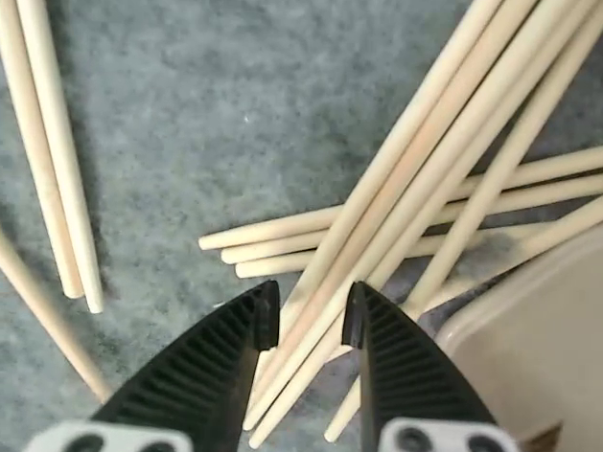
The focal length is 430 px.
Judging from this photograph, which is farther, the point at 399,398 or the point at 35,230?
the point at 35,230

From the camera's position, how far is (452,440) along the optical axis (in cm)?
7.2

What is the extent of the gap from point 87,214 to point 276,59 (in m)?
0.075

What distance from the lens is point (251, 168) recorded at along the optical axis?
0.128m

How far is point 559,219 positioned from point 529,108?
39 mm

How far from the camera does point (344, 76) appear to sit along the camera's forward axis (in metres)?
0.116

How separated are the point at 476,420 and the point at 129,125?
0.112m

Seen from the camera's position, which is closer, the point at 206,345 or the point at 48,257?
the point at 206,345

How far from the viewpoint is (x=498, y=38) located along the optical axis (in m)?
0.104

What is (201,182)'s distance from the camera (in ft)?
0.427

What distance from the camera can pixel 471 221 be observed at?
0.414 feet

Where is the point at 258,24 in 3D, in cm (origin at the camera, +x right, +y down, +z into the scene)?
(-1.1, -5.2, 11.1)

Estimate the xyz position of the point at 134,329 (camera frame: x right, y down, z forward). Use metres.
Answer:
(-0.059, 0.037, 0.155)

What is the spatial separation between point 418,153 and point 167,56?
7.2 centimetres

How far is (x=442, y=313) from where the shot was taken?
152 millimetres

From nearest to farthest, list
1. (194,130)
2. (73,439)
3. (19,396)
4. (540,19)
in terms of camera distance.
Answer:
(73,439)
(540,19)
(194,130)
(19,396)

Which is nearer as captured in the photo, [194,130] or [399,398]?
[399,398]

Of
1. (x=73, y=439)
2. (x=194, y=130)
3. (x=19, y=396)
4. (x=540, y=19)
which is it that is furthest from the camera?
(x=19, y=396)

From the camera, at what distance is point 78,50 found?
0.116m

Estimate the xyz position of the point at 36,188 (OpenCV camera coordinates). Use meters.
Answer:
(-0.078, -0.011, 0.130)

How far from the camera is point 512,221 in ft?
0.438

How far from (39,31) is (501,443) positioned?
0.450 feet
